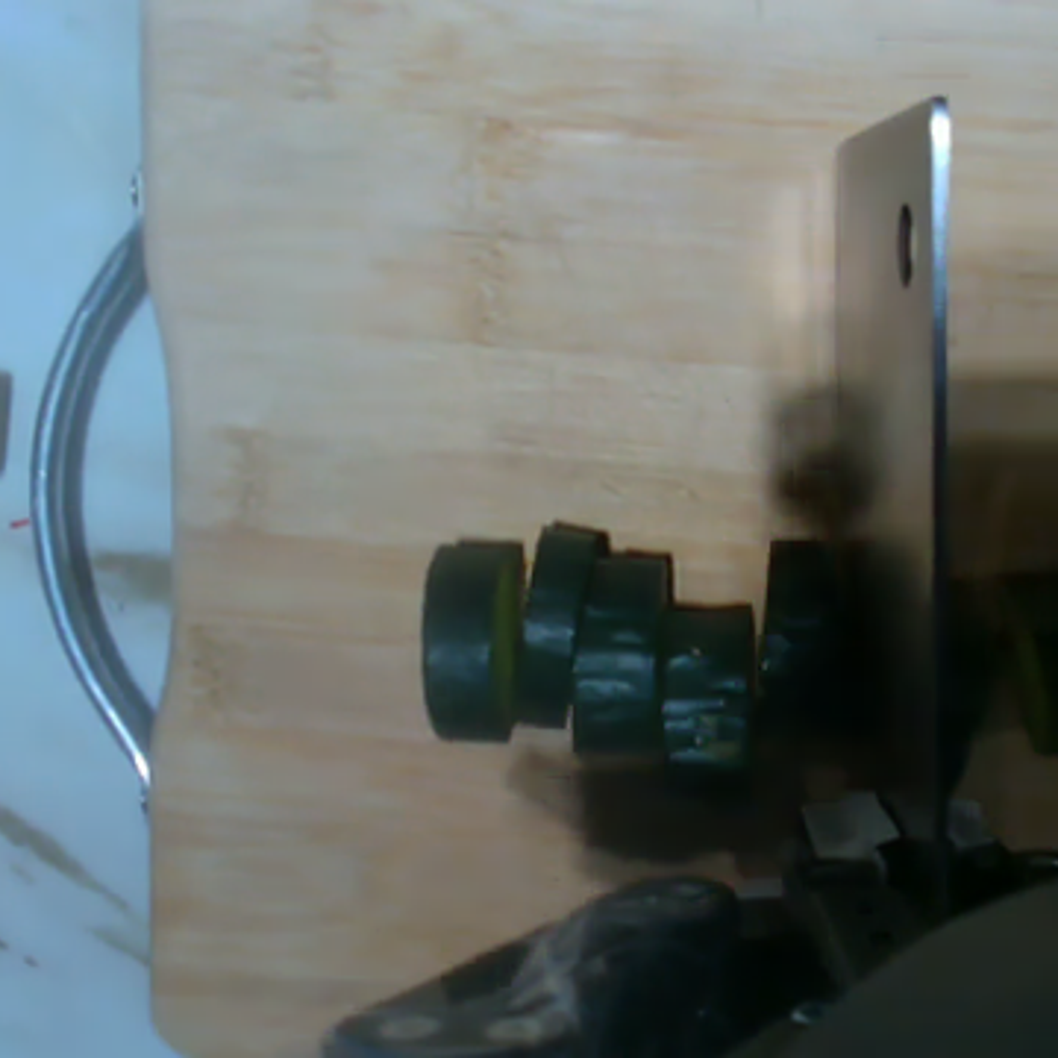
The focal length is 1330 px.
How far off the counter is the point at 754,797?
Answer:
around 1.6 cm
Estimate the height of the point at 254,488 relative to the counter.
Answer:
around 1.7 cm
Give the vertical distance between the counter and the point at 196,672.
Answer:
around 1.7 cm
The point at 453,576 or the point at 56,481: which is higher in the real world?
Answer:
the point at 453,576
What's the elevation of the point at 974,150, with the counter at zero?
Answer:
around 1.7 cm
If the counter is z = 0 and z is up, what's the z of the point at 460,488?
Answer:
around 1.7 cm
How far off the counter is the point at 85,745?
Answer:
around 0.0 cm
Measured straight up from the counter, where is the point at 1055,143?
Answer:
around 1.7 cm
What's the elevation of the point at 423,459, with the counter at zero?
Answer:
around 1.7 cm
